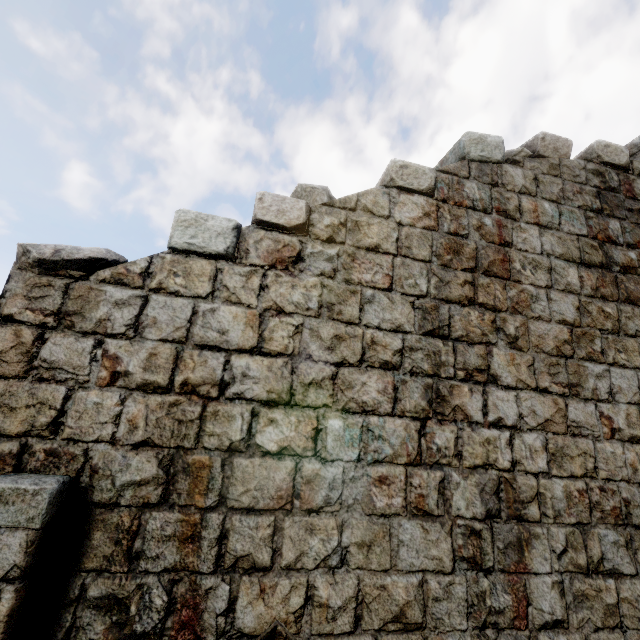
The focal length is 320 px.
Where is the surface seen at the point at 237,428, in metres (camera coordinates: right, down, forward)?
(-0.78, 1.03, 3.04)

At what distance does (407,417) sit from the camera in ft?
11.4

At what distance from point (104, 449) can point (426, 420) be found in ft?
10.2

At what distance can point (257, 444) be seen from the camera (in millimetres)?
3043

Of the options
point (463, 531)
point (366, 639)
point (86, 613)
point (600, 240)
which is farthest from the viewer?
point (600, 240)

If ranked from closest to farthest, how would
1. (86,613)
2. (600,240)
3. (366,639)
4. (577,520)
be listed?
(86,613) → (366,639) → (577,520) → (600,240)

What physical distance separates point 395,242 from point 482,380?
196 centimetres

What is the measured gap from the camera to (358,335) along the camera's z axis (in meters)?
3.57

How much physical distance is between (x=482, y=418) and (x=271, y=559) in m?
2.64

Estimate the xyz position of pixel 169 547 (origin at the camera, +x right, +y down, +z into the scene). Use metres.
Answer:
(-1.26, 1.91, 2.68)

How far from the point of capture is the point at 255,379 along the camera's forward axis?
3.19 metres

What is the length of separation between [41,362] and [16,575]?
154 centimetres

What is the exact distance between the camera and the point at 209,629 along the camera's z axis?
2611 millimetres

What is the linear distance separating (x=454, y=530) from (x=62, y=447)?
12.3 feet

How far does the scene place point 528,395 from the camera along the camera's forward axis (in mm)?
3885

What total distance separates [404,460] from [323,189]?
3280 mm

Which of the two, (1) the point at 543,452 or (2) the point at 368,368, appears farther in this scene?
(1) the point at 543,452

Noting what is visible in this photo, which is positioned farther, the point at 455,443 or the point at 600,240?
the point at 600,240

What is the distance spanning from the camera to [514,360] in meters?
3.96

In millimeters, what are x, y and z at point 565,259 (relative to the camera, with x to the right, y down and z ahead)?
(3497, -862, 4559)

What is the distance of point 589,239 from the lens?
475 centimetres

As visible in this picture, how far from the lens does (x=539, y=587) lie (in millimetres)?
3297
